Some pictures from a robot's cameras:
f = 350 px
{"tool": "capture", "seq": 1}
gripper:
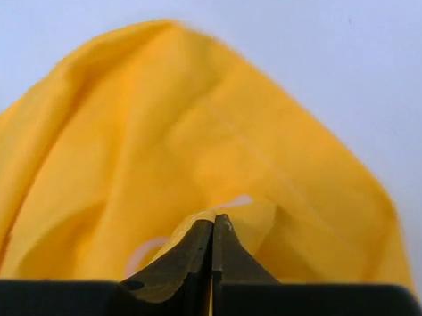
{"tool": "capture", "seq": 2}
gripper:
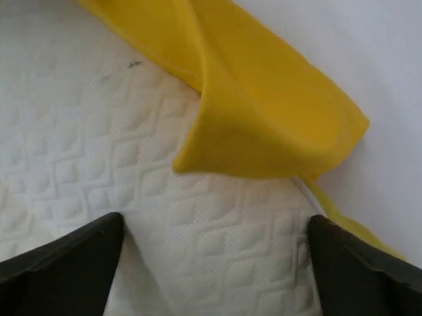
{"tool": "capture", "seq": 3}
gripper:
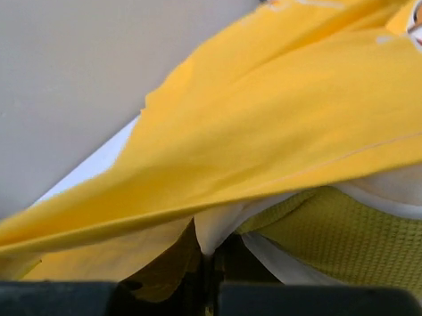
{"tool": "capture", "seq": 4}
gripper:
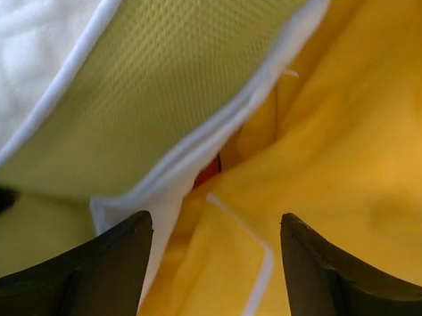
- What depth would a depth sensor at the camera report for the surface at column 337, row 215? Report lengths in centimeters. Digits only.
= 17.6
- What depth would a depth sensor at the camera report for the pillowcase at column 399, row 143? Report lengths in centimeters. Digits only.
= 16.2
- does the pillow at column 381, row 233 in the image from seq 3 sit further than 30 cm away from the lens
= no
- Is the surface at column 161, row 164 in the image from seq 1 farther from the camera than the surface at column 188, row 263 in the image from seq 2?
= yes
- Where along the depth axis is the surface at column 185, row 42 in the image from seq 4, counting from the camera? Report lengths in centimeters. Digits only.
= 9.2
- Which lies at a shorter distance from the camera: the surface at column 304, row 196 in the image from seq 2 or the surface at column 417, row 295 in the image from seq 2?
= surface at column 417, row 295 in the image from seq 2
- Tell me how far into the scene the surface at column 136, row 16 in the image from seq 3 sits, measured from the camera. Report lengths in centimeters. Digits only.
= 67.4
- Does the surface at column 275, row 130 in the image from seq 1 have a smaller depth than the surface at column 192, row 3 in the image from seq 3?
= yes
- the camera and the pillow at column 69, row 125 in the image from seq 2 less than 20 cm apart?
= yes
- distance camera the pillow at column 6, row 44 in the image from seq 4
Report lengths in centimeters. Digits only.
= 8.6
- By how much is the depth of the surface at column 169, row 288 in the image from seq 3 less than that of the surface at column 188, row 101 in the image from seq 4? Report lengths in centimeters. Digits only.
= 3.6
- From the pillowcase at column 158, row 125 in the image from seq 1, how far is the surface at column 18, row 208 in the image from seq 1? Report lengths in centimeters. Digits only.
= 10.9
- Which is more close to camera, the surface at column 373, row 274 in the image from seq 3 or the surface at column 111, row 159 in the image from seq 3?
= surface at column 373, row 274 in the image from seq 3
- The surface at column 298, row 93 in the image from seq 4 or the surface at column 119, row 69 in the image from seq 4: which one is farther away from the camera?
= surface at column 298, row 93 in the image from seq 4
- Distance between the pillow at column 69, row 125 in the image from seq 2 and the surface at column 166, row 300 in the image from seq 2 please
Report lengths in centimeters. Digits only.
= 8.1
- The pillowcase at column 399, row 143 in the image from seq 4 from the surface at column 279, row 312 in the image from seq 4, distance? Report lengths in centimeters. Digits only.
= 11.1
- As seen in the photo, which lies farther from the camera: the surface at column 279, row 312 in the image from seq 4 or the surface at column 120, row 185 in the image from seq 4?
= surface at column 279, row 312 in the image from seq 4
